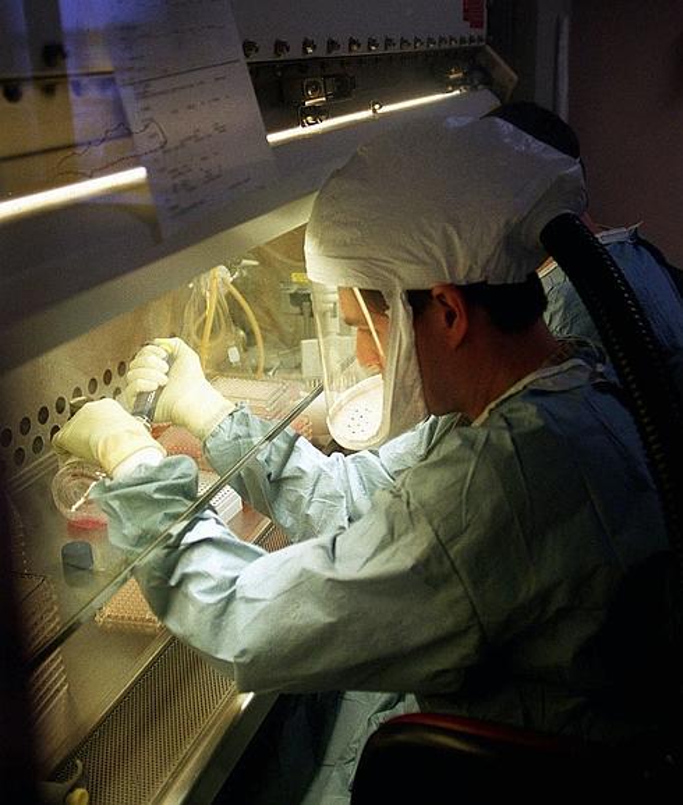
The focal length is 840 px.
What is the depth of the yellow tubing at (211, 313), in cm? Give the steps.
Opposite edges: (215, 267), (204, 369)
Real size ≈ 20.5 cm
Size in pixels = sqrt((215 - 204)^2 + (369 - 267)^2) = 103 px
Depth = focal length * real size / size in pixels = 840 * 20.5 / 103 = 167.2 cm
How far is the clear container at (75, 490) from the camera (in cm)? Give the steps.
Opposite edges: (78, 460), (78, 528)
Real size ≈ 11.3 cm
Size in pixels = 528 - 460 = 68 px
Depth = focal length * real size / size in pixels = 840 * 11.3 / 68 = 139.6 cm
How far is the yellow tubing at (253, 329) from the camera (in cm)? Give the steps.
Opposite edges: (230, 280), (263, 375)
Real size ≈ 21.2 cm
Size in pixels = sqrt((263 - 230)^2 + (375 - 280)^2) = 101 px
Depth = focal length * real size / size in pixels = 840 * 21.2 / 101 = 176.3 cm
